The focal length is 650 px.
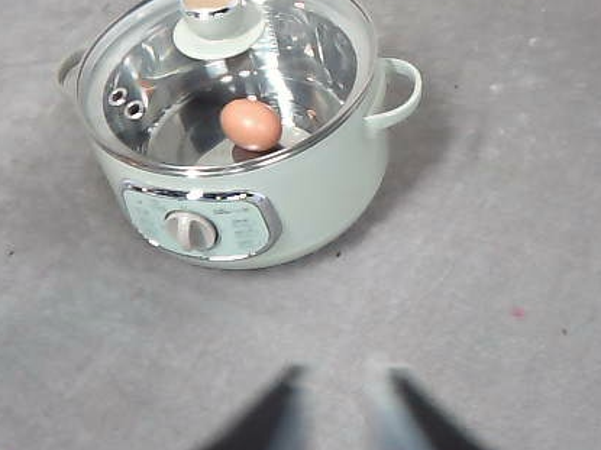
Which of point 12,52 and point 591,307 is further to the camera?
point 12,52

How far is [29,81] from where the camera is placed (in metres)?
0.756

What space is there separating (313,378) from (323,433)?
44 mm

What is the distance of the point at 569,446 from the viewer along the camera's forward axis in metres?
0.430

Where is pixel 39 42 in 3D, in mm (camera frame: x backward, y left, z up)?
(-798, 301, 211)

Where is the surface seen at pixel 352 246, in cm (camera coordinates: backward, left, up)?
(-56.0, -4.5, -1.9)

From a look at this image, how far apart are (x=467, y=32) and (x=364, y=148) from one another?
286mm

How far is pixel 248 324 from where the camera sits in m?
0.530

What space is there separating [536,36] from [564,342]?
361 millimetres

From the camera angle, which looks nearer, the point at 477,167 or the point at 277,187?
the point at 277,187

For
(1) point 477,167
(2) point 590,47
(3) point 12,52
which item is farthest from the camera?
(3) point 12,52

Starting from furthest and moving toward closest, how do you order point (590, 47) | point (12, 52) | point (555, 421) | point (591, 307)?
point (12, 52) > point (590, 47) > point (591, 307) > point (555, 421)

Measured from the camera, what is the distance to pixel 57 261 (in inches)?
23.51

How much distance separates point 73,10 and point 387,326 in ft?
1.899

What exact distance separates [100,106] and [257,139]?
0.121 m

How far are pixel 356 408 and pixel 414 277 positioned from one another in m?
0.122

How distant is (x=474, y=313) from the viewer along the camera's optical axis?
0.503 meters

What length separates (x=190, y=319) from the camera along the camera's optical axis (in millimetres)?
541

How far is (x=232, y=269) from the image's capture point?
0.564 m

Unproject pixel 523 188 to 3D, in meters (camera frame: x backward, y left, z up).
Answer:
(-0.569, -0.198, 0.032)

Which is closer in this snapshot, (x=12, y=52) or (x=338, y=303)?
(x=338, y=303)

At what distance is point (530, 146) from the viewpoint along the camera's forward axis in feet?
1.958

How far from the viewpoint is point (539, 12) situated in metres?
0.710
